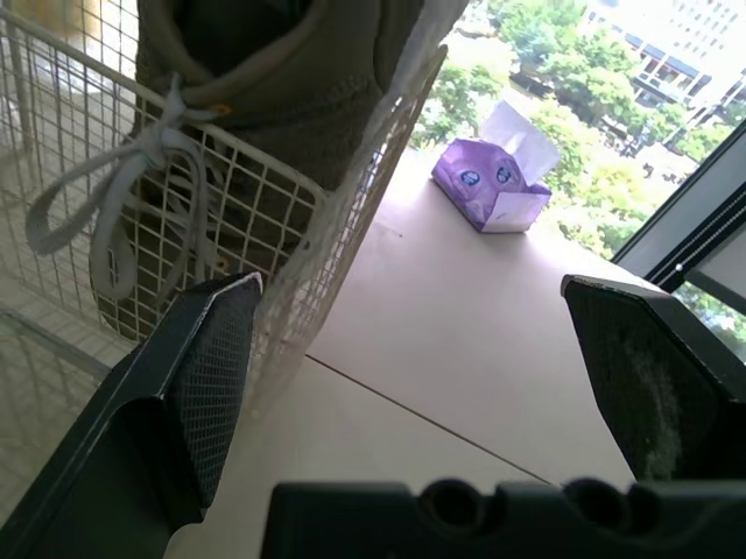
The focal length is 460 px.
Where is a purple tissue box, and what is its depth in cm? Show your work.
Location: (478, 174)
Edges: (446, 150), (530, 224)
Apparent size = sqrt((530 - 446)^2 + (224 - 150)^2) = 112 px
Actual size ≈ 12.3 cm
Depth = focal length * actual size / apparent size = 460 * 12.3 / 112 = 50.5 cm
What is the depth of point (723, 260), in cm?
76.5
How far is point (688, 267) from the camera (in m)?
0.78
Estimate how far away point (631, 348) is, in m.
0.08
